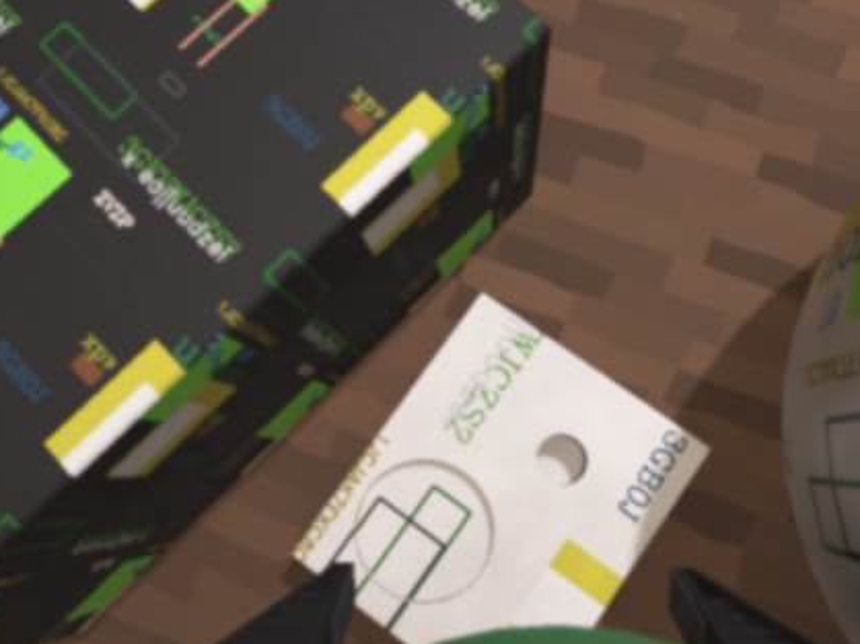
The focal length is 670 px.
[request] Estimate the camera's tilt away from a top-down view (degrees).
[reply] 14°.
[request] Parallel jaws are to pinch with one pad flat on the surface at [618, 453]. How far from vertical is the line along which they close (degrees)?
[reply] 0°.
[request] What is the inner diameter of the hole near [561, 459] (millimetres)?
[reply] 14 mm.
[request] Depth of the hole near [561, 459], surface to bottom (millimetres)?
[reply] 11 mm.
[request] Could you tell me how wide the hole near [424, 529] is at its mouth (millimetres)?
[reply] 38 mm.
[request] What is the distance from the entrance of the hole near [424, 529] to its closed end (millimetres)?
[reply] 3 mm.
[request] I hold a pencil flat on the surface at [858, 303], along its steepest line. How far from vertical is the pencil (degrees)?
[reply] 2°.
